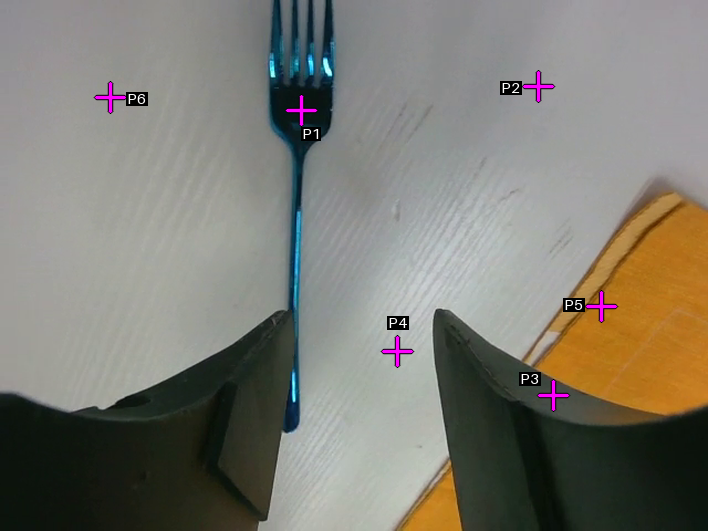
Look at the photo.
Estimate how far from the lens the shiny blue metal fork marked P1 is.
15.9 centimeters.
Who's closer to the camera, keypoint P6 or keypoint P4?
Keypoint P6.
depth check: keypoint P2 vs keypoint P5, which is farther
Keypoint P5.
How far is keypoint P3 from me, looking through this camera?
7.6 centimeters.
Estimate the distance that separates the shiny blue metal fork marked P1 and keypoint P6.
6.9 centimeters.
